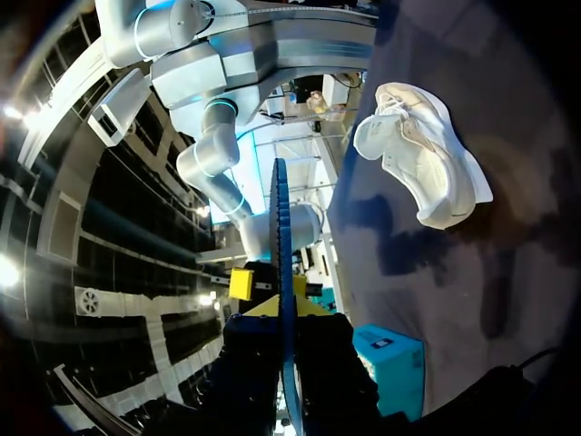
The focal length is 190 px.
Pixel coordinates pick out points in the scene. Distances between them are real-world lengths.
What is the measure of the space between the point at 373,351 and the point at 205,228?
7.401 metres

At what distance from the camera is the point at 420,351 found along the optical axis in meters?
0.296

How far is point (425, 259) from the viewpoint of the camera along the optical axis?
32.1cm

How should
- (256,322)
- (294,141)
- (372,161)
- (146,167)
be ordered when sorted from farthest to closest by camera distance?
(146,167) > (294,141) > (372,161) > (256,322)

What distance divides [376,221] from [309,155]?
3.271 m

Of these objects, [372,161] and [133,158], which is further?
[133,158]

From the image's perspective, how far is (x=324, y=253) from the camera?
165.5 centimetres

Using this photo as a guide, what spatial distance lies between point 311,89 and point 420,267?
2.573m

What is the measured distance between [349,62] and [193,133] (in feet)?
2.316

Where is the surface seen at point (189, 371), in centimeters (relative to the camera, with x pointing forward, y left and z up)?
(436.9, 337.5, -503.7)

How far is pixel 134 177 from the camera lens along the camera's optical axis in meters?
3.617

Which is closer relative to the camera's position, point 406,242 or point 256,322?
point 256,322

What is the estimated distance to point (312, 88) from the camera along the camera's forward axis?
2.097 m

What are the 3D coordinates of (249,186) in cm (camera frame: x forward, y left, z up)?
(210.7, 44.7, 40.1)

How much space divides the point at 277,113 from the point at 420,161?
10.218ft

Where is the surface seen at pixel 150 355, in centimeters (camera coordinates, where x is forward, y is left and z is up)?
(315.2, 370.7, -356.3)

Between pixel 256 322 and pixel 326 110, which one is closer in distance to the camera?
pixel 256 322

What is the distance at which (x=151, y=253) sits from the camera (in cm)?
413.3

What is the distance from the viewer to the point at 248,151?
6.845 ft

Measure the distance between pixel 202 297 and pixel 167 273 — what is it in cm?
202.4

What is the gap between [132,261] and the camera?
11.327 ft

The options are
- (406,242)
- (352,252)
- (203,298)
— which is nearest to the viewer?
(406,242)

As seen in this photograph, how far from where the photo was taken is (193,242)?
6110 mm
